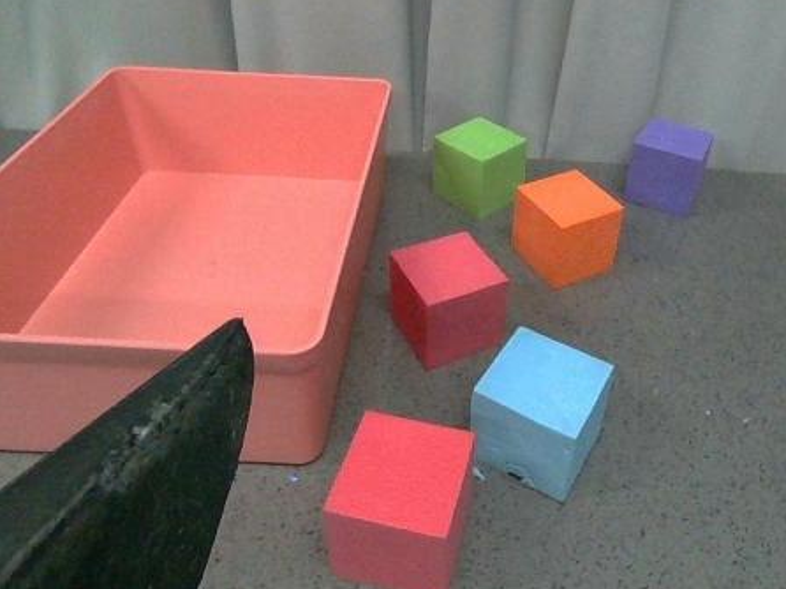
**Hey, is the block at (397, 506) within 20 inches of your fingertips right now? (Y/N)**
Y

